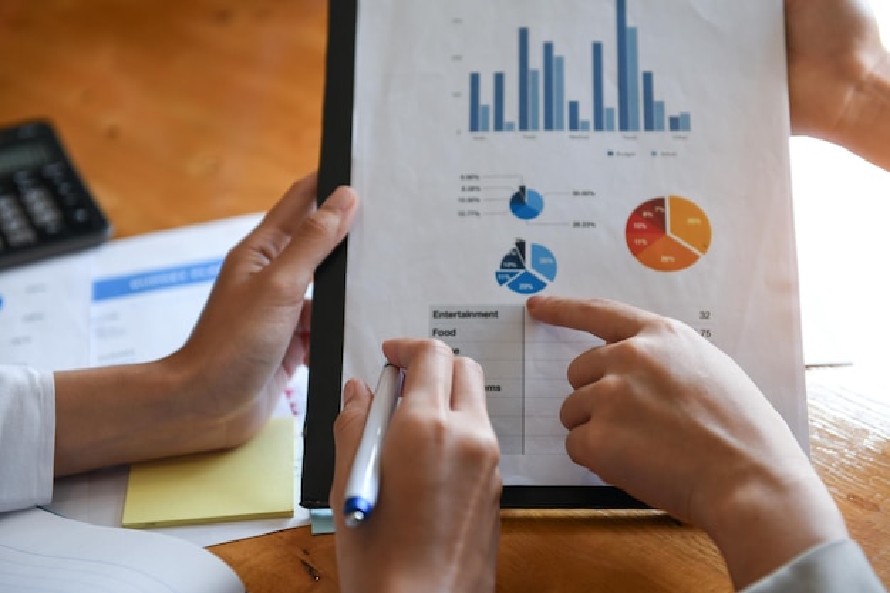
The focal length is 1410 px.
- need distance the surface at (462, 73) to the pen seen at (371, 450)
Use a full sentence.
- The distance of the surface at (462, 73) from the pen seen at (371, 450) is about 0.315 m.
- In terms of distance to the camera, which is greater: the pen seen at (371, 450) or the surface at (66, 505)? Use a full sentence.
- Out of the pen seen at (371, 450) and the surface at (66, 505), the one further from the camera is the surface at (66, 505).
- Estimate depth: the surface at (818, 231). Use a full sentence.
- The range from the camera to the surface at (818, 231) is 1.101 m.
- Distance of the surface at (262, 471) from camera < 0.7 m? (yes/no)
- No.
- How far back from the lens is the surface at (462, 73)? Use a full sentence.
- Relative to the camera, the surface at (462, 73) sits at a depth of 1.004 m.
